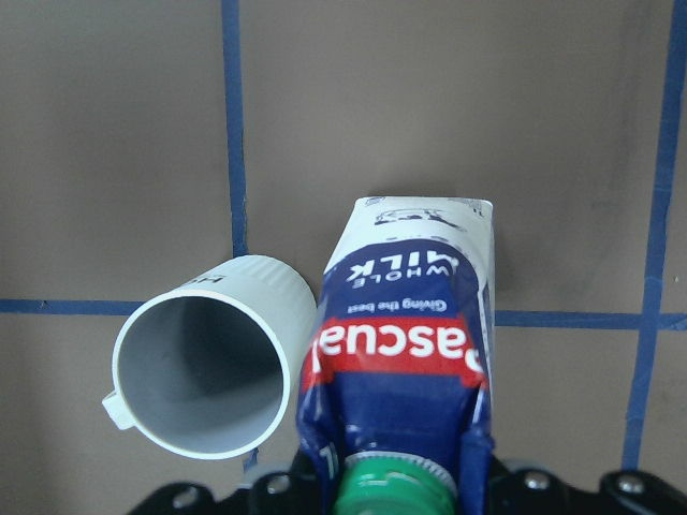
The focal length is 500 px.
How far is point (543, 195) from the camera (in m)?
0.284
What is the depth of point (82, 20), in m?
0.295
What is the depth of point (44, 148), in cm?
31.4
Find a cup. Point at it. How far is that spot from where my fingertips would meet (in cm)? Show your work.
Where the fingertips would meet: pixel (382, 437), depth ≈ 16.0 cm
Cup: pixel (208, 354), depth ≈ 30.6 cm
Forward = object depth - fingertip depth = 30.6 - 16.0 = 14.6 cm
Right of the fingertips ≈ -9.6 cm
Down from the fingertips ≈ 0.2 cm
Distance = √(forward² + right² + down²) = √(14.6² + (-9.6)² + 0.2²) = 17.5 cm
